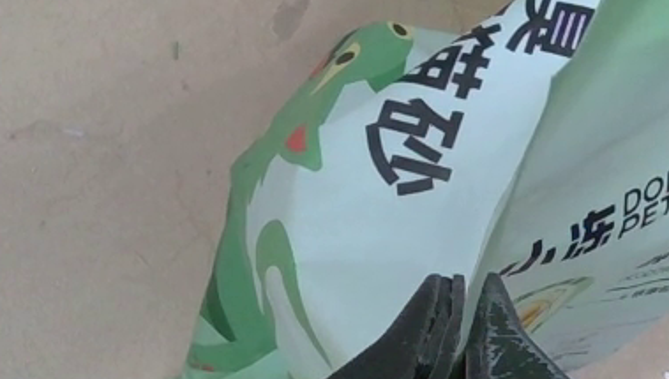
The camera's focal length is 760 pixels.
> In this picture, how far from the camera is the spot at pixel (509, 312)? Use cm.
11.6 cm
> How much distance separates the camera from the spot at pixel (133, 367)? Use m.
0.361 m
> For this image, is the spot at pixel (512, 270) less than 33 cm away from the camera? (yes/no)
Yes
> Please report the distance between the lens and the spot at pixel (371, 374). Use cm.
9.4 cm
